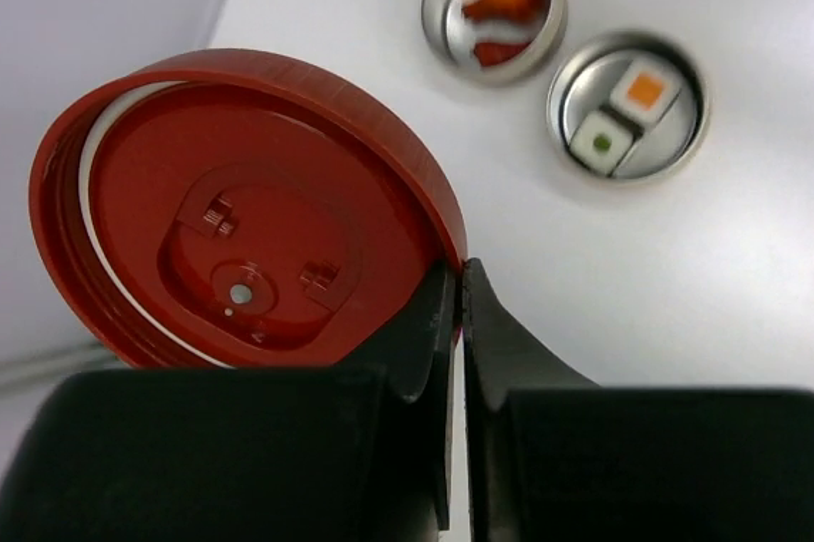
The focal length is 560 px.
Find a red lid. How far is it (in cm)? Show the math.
Location: (238, 212)
Edges: (30, 207), (457, 207)
Size in the image = 457 − 30 = 427 px
Actual size ≈ 11.3 cm
Depth = focal length × actual size ÷ size in the image = 560 × 11.3 ÷ 427 = 14.8 cm
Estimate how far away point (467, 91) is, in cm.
48.5
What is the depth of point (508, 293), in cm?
47.2
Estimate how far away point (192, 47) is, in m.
0.58
